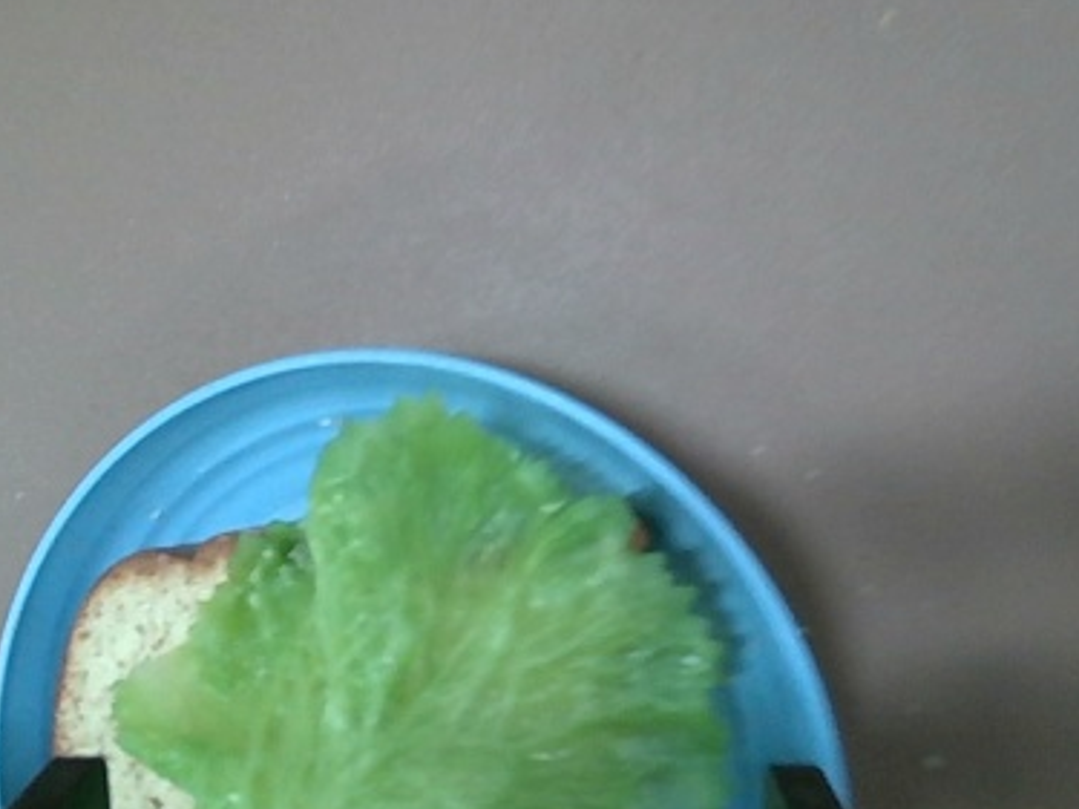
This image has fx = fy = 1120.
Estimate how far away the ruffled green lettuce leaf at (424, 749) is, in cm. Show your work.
Real size ≈ 12.7 cm
Opposite edges: (115, 720), (728, 779)
Apparent size = √((728 − 115)² + (779 − 720)²) = 616 px
Distance = focal length × real size / apparent size = 1120 × 12.7 / 616 = 23.1 cm
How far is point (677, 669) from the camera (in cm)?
22.3
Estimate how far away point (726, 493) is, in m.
0.24
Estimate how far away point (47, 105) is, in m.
0.29
